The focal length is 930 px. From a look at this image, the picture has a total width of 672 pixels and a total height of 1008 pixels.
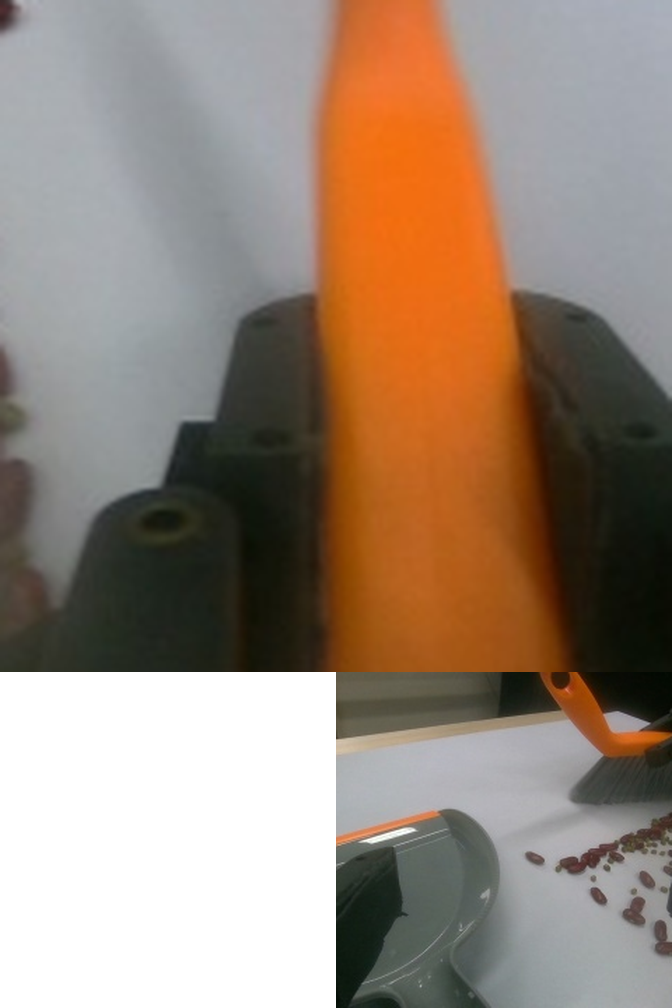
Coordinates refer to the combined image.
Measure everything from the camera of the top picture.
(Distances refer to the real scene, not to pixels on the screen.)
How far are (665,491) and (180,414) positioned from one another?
108 mm

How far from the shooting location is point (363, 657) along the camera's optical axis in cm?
7.7

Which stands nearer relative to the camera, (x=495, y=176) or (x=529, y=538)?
(x=529, y=538)

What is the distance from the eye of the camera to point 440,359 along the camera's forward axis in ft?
0.282

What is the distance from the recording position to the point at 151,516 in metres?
0.071

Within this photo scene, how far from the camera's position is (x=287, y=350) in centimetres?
9.4

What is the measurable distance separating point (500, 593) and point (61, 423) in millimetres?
106

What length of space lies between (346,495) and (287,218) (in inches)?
4.69

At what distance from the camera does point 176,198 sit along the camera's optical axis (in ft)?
0.639

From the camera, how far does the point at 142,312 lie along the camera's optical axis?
0.179 meters

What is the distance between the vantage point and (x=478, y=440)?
8.5 centimetres

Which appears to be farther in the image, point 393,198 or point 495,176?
point 495,176

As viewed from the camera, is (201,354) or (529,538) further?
(201,354)

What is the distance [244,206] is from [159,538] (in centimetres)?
13.5

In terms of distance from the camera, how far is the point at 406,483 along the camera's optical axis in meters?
0.083

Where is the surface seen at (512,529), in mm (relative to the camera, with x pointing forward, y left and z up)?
(82, -16, -17)

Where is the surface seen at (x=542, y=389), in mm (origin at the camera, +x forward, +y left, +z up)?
(87, -19, -5)
